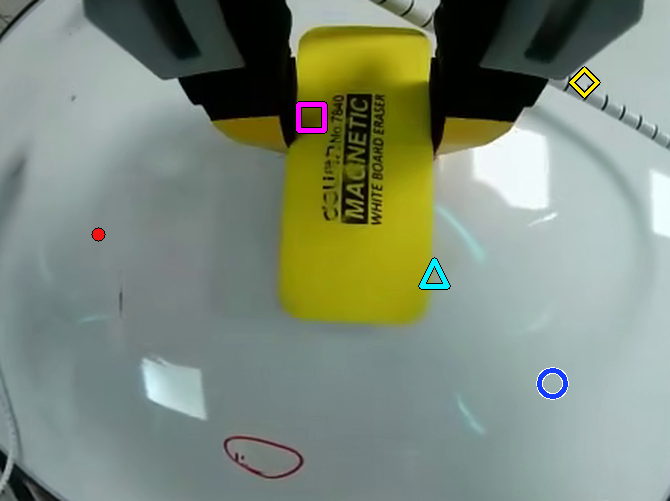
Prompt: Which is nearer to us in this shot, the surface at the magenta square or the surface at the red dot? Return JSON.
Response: {"result": "surface at the magenta square"}

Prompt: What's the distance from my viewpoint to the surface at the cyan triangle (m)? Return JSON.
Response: {"result_m": 0.124}

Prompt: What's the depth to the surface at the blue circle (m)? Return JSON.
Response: {"result_m": 0.119}

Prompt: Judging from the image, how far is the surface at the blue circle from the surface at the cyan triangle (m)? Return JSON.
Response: {"result_m": 0.086}

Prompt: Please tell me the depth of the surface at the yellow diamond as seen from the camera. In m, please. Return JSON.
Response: {"result_m": 0.112}

